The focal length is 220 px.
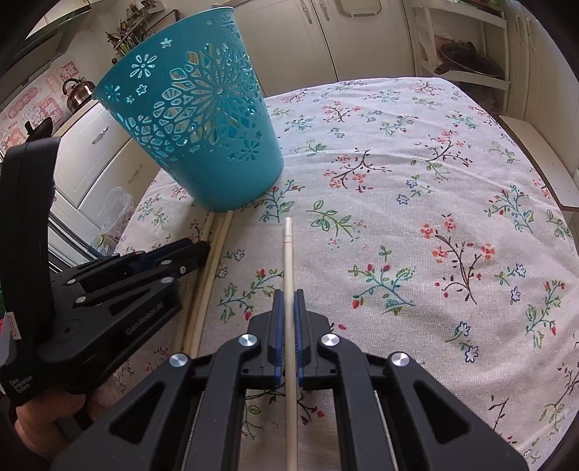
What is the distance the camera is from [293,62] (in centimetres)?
77.6

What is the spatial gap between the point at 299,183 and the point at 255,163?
4.2cm

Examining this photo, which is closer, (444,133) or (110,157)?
(444,133)

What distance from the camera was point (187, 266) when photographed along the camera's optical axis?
0.148 m

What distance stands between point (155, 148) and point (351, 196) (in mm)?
154

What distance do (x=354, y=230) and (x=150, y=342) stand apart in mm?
184

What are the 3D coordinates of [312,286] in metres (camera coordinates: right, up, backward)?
(0.014, -0.026, -0.134)

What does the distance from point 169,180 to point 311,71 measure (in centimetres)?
91.6

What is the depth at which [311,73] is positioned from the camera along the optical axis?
813 millimetres

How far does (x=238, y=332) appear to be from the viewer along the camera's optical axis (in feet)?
0.432

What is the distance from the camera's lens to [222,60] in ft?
0.335

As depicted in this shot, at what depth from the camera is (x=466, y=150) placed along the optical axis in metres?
0.146

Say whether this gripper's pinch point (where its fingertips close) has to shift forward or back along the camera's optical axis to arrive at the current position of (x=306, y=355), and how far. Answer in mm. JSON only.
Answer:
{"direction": "back", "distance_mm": 55}

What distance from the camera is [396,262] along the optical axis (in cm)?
12.3

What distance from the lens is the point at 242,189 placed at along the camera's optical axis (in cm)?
18.4

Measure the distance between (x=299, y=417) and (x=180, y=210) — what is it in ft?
0.757

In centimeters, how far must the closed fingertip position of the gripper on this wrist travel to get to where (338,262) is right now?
3.9

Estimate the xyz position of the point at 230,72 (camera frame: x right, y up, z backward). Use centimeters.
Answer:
(-3.9, 11.4, -11.3)

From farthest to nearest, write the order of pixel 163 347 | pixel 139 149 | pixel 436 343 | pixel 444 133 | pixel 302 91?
pixel 139 149 → pixel 302 91 → pixel 444 133 → pixel 163 347 → pixel 436 343

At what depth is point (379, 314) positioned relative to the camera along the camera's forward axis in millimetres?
110

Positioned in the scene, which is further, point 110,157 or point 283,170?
point 110,157

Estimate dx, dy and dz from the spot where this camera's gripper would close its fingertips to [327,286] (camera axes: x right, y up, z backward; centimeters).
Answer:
(2.2, 1.0, -0.1)

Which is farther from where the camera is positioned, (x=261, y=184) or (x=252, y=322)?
(x=261, y=184)

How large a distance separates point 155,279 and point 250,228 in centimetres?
8.9

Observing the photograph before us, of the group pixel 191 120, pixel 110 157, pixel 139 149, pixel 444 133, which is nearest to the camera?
pixel 191 120

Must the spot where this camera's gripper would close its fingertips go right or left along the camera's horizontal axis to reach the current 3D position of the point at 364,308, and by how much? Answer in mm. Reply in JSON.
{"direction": "right", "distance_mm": 41}

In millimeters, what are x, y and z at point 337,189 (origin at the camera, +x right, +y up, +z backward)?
(39, 42, -171)
